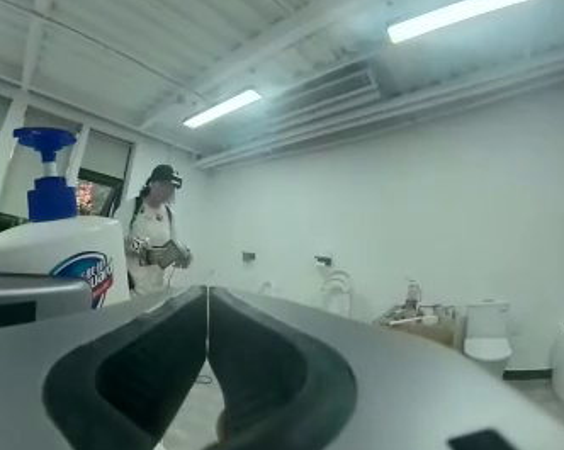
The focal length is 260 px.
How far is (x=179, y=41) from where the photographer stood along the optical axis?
1.745m

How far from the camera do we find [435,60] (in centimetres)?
209.3

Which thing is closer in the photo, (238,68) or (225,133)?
(238,68)

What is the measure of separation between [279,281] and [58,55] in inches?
144.78

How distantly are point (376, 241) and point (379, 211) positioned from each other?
0.312m

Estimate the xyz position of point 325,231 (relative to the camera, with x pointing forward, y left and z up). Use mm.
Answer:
(3065, -496, -83)

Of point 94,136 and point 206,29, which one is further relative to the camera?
point 94,136

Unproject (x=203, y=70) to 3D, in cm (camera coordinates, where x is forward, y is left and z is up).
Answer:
(217.8, 74.6, 154.4)

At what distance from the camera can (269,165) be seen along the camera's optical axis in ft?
11.916

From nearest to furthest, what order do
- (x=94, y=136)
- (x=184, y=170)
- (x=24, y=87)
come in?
(x=24, y=87) → (x=94, y=136) → (x=184, y=170)

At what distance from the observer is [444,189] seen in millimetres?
2390

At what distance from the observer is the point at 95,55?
170.9cm

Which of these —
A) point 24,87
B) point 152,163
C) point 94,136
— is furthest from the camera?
point 152,163

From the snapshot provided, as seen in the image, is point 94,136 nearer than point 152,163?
Yes

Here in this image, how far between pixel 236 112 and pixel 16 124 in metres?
2.857

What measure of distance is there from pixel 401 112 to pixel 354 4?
1.280 meters

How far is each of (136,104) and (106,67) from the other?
0.798m

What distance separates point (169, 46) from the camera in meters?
1.788

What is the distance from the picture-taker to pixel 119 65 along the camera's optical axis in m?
1.927

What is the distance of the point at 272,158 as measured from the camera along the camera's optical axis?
3609 millimetres

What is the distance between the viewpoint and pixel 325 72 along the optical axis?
2025mm

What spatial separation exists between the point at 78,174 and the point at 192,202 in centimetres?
183.9

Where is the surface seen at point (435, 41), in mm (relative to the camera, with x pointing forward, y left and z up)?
(1849, -1468, 1488)
